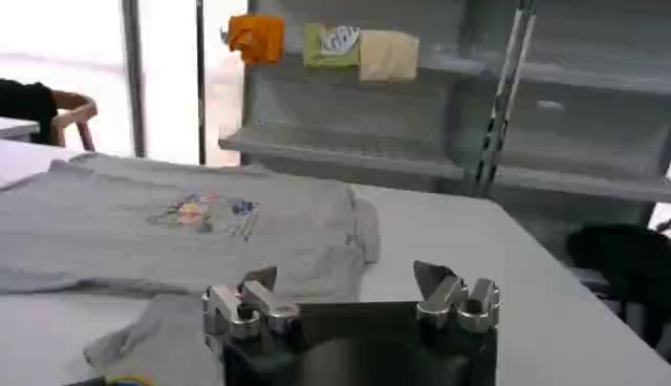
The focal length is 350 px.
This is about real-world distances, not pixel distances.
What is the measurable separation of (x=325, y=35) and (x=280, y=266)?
961mm

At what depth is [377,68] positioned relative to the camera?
1.151 m

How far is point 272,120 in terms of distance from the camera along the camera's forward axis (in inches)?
63.68

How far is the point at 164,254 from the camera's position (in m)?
0.412

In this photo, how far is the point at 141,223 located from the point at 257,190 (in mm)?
216

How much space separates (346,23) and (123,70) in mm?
1247

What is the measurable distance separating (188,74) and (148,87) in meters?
0.247

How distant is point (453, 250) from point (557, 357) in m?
0.203

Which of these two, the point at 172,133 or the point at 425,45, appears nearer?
the point at 425,45

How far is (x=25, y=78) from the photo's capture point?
6.262 ft

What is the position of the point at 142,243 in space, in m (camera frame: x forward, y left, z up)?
(0.427, 0.244, -0.055)

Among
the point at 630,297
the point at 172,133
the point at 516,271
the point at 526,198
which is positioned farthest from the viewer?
the point at 172,133

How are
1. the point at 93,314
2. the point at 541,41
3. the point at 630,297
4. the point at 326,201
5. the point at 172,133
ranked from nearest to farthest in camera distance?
the point at 93,314
the point at 326,201
the point at 630,297
the point at 541,41
the point at 172,133

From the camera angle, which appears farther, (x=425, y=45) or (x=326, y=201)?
(x=425, y=45)

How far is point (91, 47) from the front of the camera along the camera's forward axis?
1827 millimetres

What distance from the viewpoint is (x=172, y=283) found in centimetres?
35.9

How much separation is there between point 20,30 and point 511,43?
238.0 centimetres

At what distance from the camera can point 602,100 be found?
58.62 inches

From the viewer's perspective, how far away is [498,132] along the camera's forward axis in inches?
43.48

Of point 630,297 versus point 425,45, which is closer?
point 630,297

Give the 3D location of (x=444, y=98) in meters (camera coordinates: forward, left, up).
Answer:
(1.532, -0.462, 0.448)

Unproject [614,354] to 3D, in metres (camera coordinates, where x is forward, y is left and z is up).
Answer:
(0.333, -0.267, -0.149)

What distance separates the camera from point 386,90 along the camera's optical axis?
1.539m
